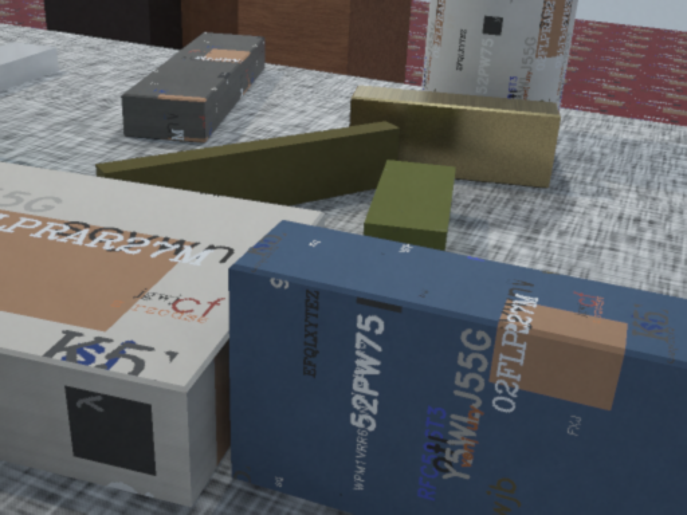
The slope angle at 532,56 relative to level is 90 deg.
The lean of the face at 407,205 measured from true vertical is 90 deg.
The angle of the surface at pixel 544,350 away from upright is 0 deg.
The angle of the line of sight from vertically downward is 64 deg.
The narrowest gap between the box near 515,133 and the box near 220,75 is 68 mm.
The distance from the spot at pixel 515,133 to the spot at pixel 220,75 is 155 mm.
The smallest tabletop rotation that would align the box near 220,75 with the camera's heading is 4 deg.
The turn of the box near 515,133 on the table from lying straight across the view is 9 deg.
